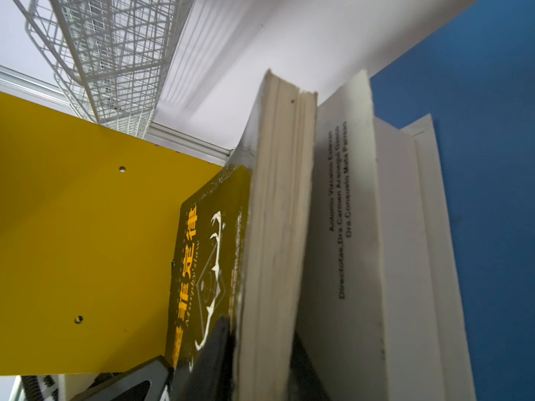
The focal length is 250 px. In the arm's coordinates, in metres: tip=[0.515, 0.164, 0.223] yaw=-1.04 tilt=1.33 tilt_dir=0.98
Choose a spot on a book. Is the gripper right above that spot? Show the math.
Book: pixel (264, 204)
Going straight down, the gripper lands at: (363, 340)
Gap right in the picture ≈ 0.040 m (as if seen from straight overhead; perspective puts the point's pixel left of the landing spot)
Gap up in the picture ≈ 0.026 m
Picture right, in the arm's axes = (cos(yaw), sin(yaw)) = (cos(-1.04), sin(-1.04)) = (0.506, -0.862)
Picture up, in the arm's axes = (-sin(yaw), cos(yaw)) = (0.862, 0.506)
Move = gap right * picture right + gap up * picture up = 0.040 * (0.506, -0.862) + 0.026 * (0.862, 0.506) = (0.043, -0.021) m
New position = tip + move = (0.515, 0.164) + (0.043, -0.021) = (0.558, 0.143) m
Distance to move = sqrt(0.043^2 + (-0.021)^2) = 0.048 m
Lined up (within 0.02 m)? 0.048 >= 0.02, so no
